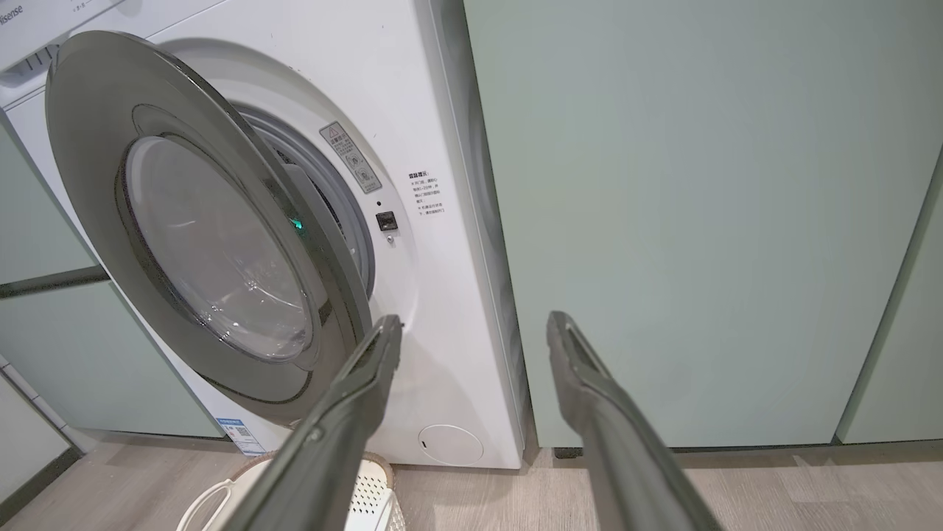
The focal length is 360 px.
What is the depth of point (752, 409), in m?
0.477
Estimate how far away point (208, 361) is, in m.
0.548
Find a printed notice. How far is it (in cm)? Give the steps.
Position in the image: (335, 135)
Edge pixels: (328, 125), (376, 190)
Apparent size = √((376 − 328)² + (190 − 125)²) = 81 px
Real size ≈ 8.5 cm
Depth = focal length × real size / apparent size = 360 × 8.5 / 81 = 37.8 cm
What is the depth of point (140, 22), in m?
0.364
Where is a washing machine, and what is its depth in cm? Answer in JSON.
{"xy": [292, 201], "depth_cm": 28.6}
